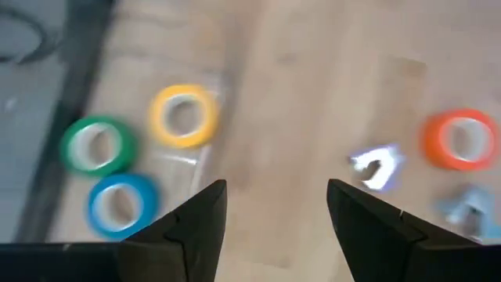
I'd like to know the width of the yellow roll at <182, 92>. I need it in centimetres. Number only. 6.6
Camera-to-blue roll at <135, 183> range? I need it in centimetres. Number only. 24.0
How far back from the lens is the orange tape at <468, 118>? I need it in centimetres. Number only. 24.4
